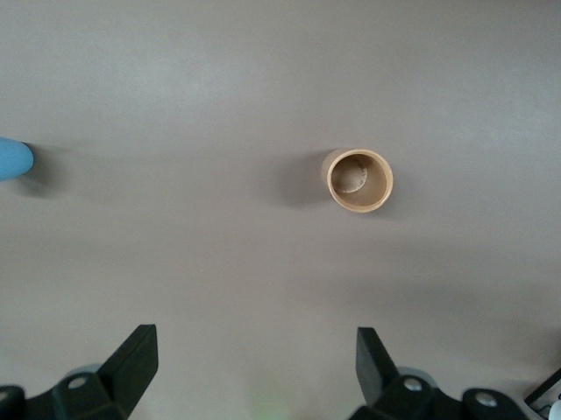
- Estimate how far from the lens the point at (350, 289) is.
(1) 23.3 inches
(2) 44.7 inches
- (1)
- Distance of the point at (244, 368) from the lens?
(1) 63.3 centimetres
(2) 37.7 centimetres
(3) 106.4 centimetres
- (1)
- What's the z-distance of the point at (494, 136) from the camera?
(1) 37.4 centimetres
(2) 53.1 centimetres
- (2)
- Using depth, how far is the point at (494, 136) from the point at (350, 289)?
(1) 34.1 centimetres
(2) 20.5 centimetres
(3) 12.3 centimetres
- (1)
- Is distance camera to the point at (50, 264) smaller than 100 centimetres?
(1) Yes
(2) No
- (1)
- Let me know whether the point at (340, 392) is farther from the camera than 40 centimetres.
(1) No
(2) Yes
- (2)
